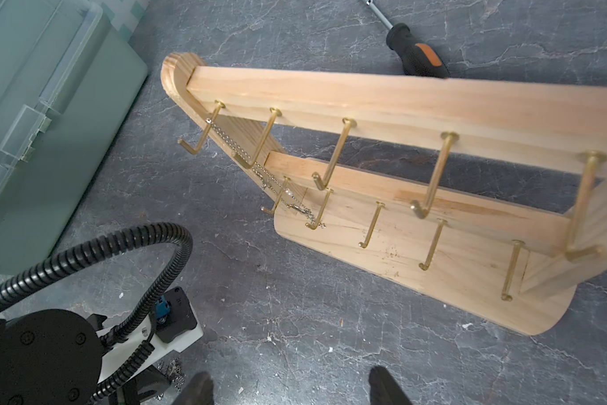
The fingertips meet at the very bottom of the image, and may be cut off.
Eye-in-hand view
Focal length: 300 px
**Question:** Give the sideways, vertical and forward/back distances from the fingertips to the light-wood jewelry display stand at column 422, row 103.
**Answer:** 2.0 inches to the right, then 3.0 inches up, then 2.4 inches forward

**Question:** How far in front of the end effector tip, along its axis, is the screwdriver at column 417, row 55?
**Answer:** roughly 10.7 inches

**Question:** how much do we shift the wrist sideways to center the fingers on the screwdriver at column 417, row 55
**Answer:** 4.9 inches to the right

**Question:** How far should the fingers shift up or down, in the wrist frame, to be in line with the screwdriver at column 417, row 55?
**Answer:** 3.9 inches up

